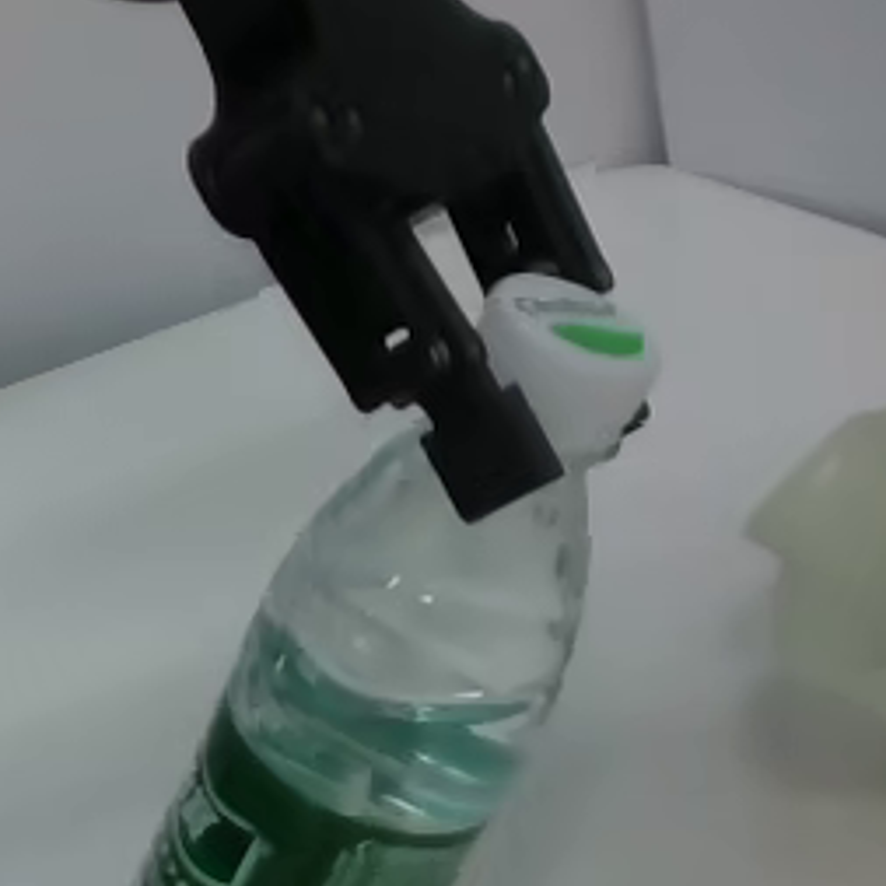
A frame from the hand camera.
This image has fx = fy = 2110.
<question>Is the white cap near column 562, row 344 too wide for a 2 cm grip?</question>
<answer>Yep.</answer>
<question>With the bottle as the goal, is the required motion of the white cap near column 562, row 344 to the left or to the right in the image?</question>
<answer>Left.</answer>
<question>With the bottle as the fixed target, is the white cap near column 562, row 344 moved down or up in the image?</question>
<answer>Down.</answer>
